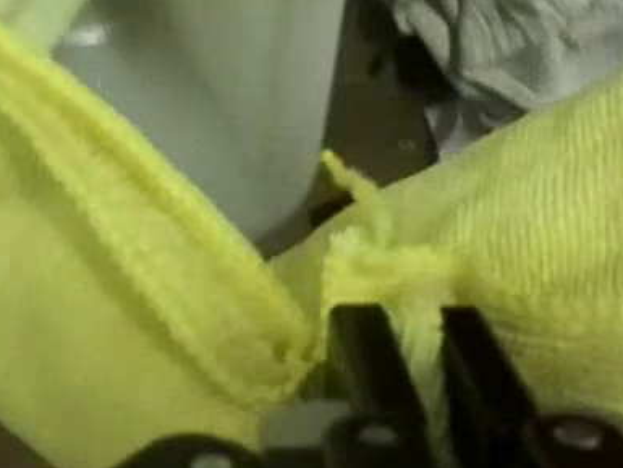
**checking depth order, the point at (x=186, y=78) or the point at (x=72, y=274) nearer the camera?
a: the point at (x=72, y=274) b: the point at (x=186, y=78)**
a

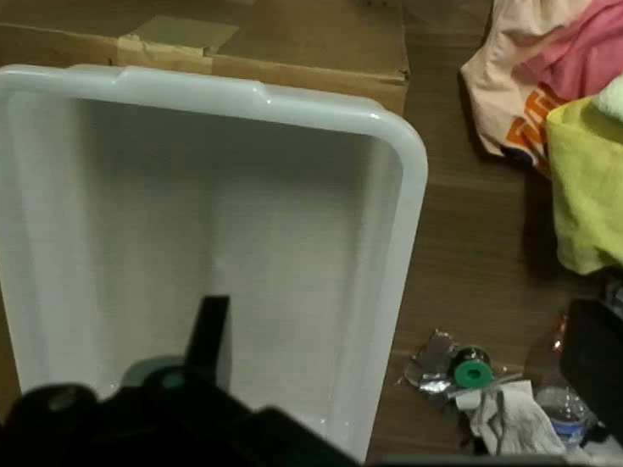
**checking depth order, the point at (x=336, y=178) or the point at (x=236, y=336) nearer the camera?
a: the point at (x=236, y=336) b: the point at (x=336, y=178)**
b

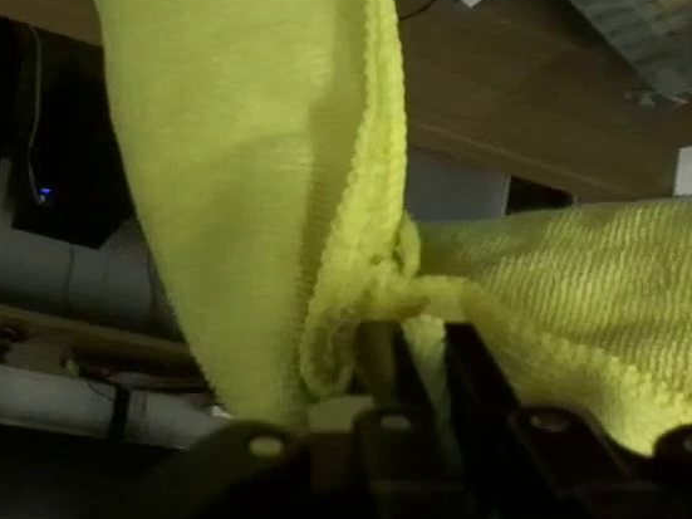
**checking depth order, the yellow cloth @ (x=226, y=53) or the point at (x=104, y=284) nearer the camera?
a: the point at (x=104, y=284) b: the yellow cloth @ (x=226, y=53)**
b

